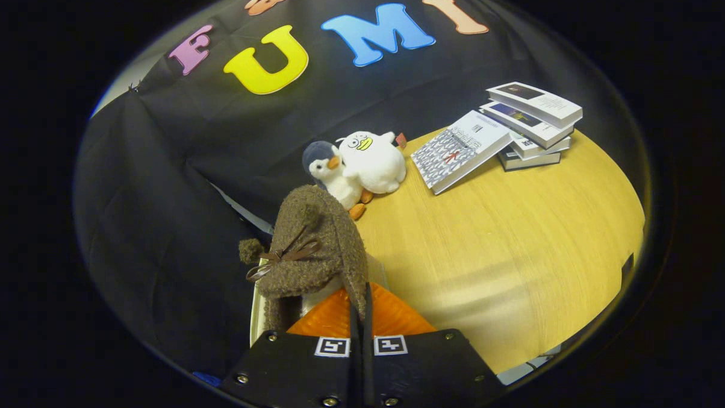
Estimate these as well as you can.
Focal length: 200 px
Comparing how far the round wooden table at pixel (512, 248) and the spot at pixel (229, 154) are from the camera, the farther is the spot at pixel (229, 154).
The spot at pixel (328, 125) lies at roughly 71.3 cm from the camera.
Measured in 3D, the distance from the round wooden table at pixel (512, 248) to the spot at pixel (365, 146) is 42.4 cm.
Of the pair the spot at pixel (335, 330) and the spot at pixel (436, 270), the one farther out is the spot at pixel (436, 270).
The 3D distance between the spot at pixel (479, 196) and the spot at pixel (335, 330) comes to 41.8 cm.
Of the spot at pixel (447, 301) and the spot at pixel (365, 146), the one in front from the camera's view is the spot at pixel (447, 301).
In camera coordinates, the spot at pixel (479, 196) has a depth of 38.4 cm.
